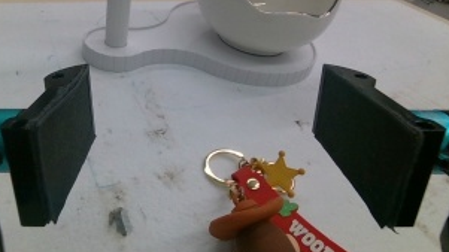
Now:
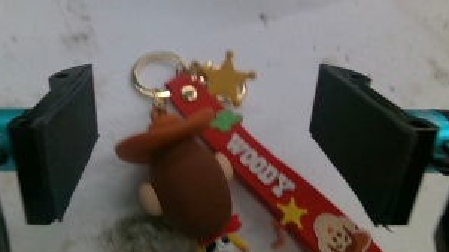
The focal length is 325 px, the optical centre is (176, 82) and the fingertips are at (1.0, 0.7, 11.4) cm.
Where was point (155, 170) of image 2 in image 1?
[243, 245]
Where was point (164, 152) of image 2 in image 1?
[249, 230]
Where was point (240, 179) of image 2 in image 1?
out of view
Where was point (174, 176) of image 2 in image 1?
[259, 249]
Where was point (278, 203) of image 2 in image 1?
out of view
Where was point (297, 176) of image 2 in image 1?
out of view
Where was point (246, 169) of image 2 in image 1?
[308, 248]
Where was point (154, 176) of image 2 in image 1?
[242, 250]
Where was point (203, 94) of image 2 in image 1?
[265, 185]
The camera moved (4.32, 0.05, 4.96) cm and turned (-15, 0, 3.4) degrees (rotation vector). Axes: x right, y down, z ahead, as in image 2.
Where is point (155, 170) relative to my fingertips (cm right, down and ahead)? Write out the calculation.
Same point in image 1: (243, 245)
Lens distortion: small
With the camera's turn undone = (243, 245) rotated by (15, 0, -3.4) degrees = (244, 145)
Parallax in x = 244 - 155 = 89 px
Pixels from centre = 244 - 176 = 68 px
Depth = (focal length * move right - pixels from centre * move ahead) / parallax = (325 * 4.32 - 68 * 4.96) / 89 = (1404 - 337.28) / 89 = 1066.72 / 89 = 12.0 cm
Right of the camera = (x - centre x) * depth / focal length = (155 - 176) * 12.0 / 325 = -0.8 cm
Down from the camera = (y - centre y) * depth / focal length = (170 - 82) * 12.0 / 325 = 3.2 cm
From the fingertips = (right, down, depth) - fingertips = (-0.8, 3.2, 12.0) - (1.0, 0.7, 11.4) = (-1.8, 2.5, 0.6) cm
Would the fingertips close on that exact spot? no
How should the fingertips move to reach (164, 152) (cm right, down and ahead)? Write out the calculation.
Same point in image 1: (249, 230)
Lens distortion: small
With the camera's turn undone = (249, 230) rotated by (15, 0, -3.4) degrees = (249, 132)
Parallax in x = 249 - 164 = 85 px
Pixels from centre = 249 - 176 = 73 px
Depth = (focal length * move right - pixels from centre * move ahead) / parallax = (325 * 4.32 - 73 * 4.96) / 85 = (1404 - 362.08) / 85 = 1041.92 / 85 = 12.3 cm
Right of the camera = (x - centre x) * depth / focal length = (164 - 176) * 12.3 / 325 = -0.5 cm
Down from the camera = (y - centre y) * depth / focal length = (152 - 82) * 12.3 / 325 = 2.6 cm
From the fingertips = (right, down, depth) - fingertips = (-0.5, 2.6, 12.3) - (1.0, 0.7, 11.4) = (-1.5, 1.9, 0.9) cm
Would the fingertips close on that exact spot? no
